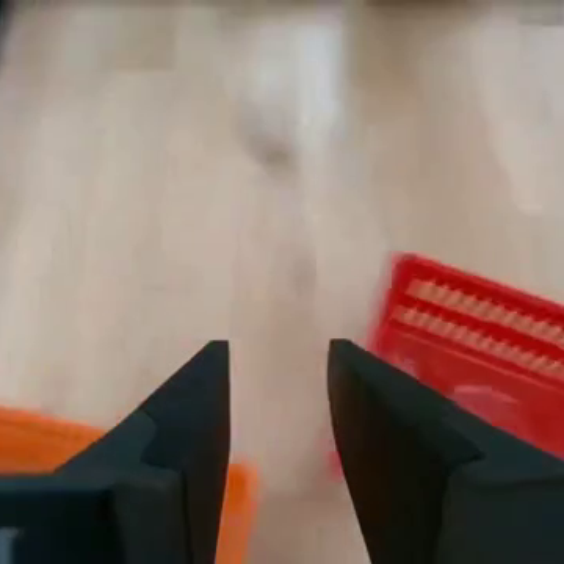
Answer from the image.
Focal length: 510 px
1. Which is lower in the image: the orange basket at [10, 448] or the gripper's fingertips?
The orange basket at [10, 448]
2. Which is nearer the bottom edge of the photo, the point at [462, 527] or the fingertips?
The point at [462, 527]
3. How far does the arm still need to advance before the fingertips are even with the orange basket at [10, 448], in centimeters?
8.3 centimeters
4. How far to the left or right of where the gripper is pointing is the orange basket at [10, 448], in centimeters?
Left by 11.0 centimeters
